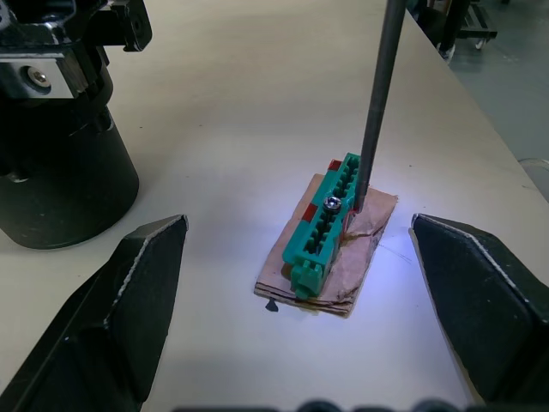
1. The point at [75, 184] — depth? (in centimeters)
9.6 centimeters
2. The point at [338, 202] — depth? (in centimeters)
9.5 centimeters
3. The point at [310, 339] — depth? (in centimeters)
8.3 centimeters
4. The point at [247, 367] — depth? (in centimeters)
7.9 centimeters
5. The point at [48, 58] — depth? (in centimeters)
6.4 centimeters
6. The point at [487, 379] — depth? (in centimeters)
6.7 centimeters
